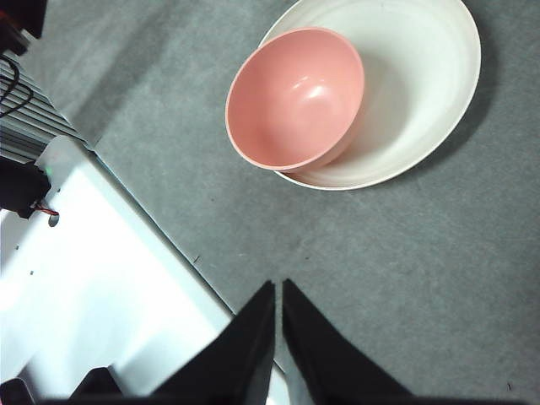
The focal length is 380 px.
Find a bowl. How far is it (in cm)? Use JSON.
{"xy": [295, 96], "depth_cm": 35.9}
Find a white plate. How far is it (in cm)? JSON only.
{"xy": [417, 45], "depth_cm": 32.2}
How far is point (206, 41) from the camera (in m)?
0.443
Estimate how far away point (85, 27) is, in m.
0.558
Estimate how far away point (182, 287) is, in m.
0.368
